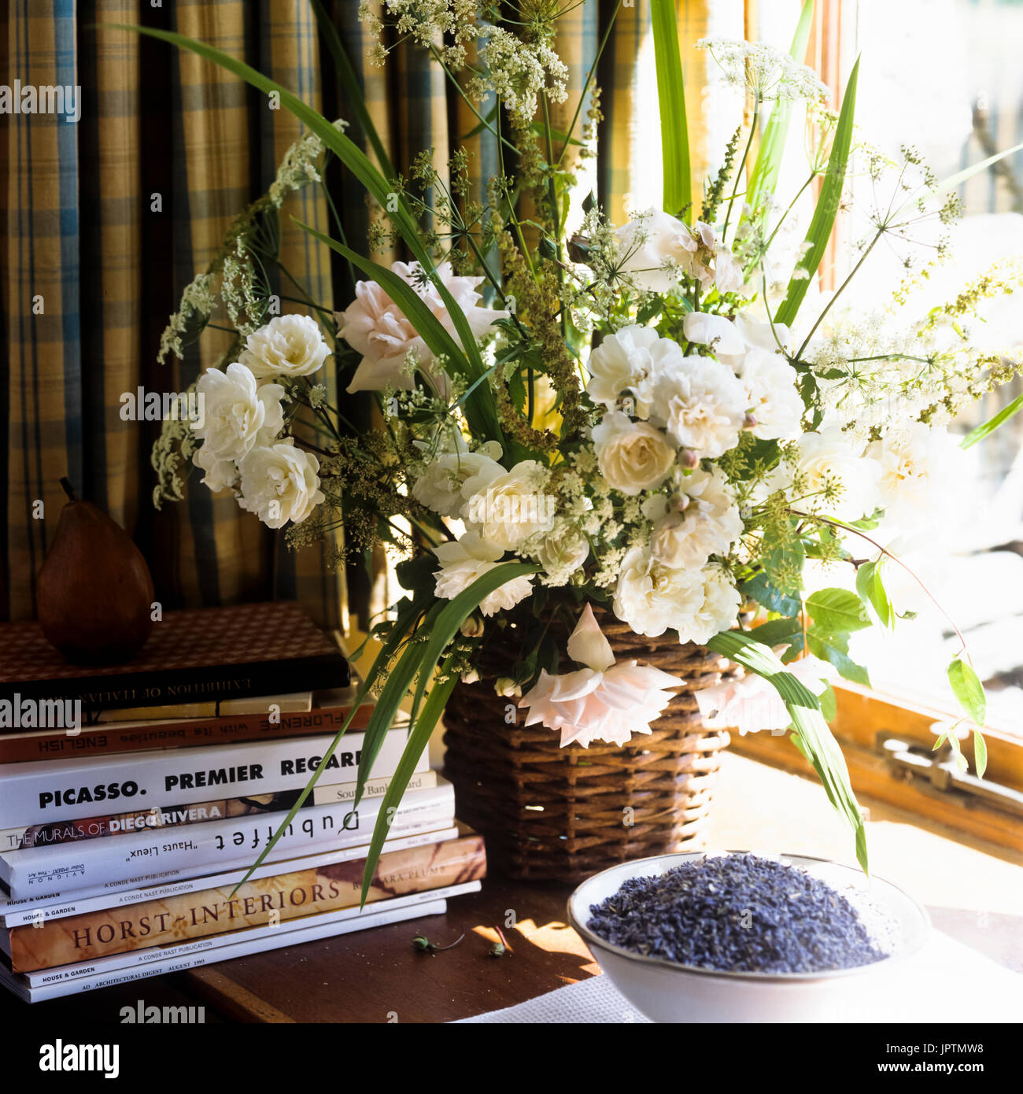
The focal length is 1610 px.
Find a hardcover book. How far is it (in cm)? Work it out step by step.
Position in the image: (243, 905)
Edges: (10, 954), (482, 855)
Apparent size = √((482 - 10)² + (954 - 855)²) = 482 px
Actual size ≈ 28.8 cm
Depth = focal length × actual size / apparent size = 1610 × 28.8 / 482 = 96.2 cm
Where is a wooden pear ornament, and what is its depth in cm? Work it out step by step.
Position in the image: (93, 588)
Edges: (64, 478), (106, 662)
Apparent size = √((106 - 64)² + (662 - 478)²) = 189 px
Actual size ≈ 11.9 cm
Depth = focal length × actual size / apparent size = 1610 × 11.9 / 189 = 101.4 cm
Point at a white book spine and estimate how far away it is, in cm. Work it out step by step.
Position in the image: (234, 937)
Edges: (27, 981), (477, 885)
Apparent size = √((477 - 27)² + (981 - 885)²) = 460 px
Actual size ≈ 26.9 cm
Depth = focal length × actual size / apparent size = 1610 × 26.9 / 460 = 94.2 cm
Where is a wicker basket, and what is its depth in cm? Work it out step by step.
Position in the image: (580, 781)
Edges: (456, 794), (726, 744)
Apparent size = √((726 - 456)² + (794 - 744)²) = 275 px
Actual size ≈ 17.3 cm
Depth = focal length × actual size / apparent size = 1610 × 17.3 / 275 = 101.3 cm
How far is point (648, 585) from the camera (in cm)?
84.1
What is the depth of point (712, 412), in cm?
80.1
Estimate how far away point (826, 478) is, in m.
0.884
